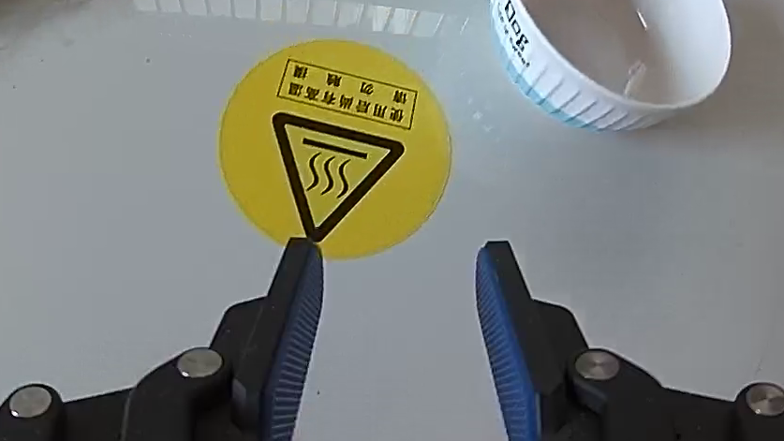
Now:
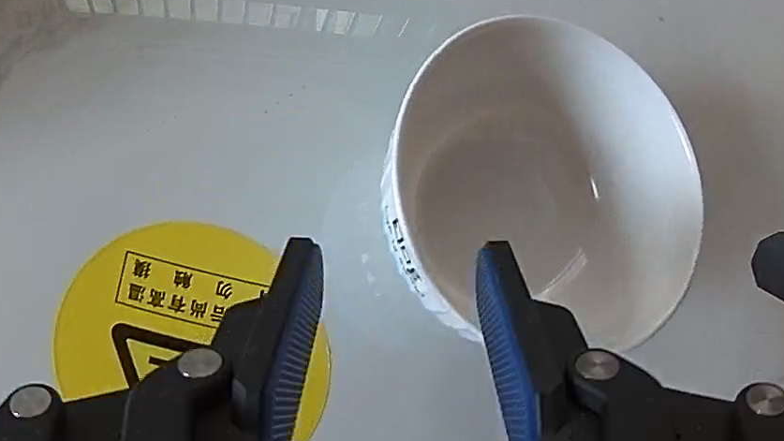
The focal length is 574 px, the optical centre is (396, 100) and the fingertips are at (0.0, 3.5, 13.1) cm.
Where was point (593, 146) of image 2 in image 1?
out of view
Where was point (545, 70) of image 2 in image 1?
out of view
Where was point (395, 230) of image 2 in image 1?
[511, 26]
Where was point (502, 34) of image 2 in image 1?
out of view
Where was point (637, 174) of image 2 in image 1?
[678, 16]
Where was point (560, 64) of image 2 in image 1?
out of view
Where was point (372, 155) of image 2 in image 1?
[475, 10]
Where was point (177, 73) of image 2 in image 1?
out of view
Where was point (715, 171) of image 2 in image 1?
[748, 53]
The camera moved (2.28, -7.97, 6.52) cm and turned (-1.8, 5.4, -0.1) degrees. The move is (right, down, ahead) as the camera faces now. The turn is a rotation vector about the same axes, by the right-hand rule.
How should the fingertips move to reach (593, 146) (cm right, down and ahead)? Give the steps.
Match in image 1: out of view, so can't triangulate
Depth: about 22.2 cm
Right of the camera: about 8.0 cm
Down from the camera: about 1.8 cm
Offset = (right, down, depth) - fingertips = (8.0, 1.8, 22.2) - (0.0, 3.5, 13.1) = (8.0, -1.7, 9.1) cm
Would closing now pinch that exact spot? no
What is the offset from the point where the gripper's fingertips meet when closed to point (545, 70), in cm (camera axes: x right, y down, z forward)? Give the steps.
Match in image 1: out of view, so can't triangulate
Depth: about 20.7 cm
Right of the camera = (x - centre x) * depth / focal length = (545 - 396) * 20.7 / 574 = 5.4 cm
Down from the camera = (y - centre y) * depth / focal length = (70 - 100) * 20.7 / 574 = -1.1 cm
Offset = (right, down, depth) - fingertips = (5.4, -1.1, 20.7) - (0.0, 3.5, 13.1) = (5.4, -4.6, 7.6) cm
Would closing now pinch that exact spot? no
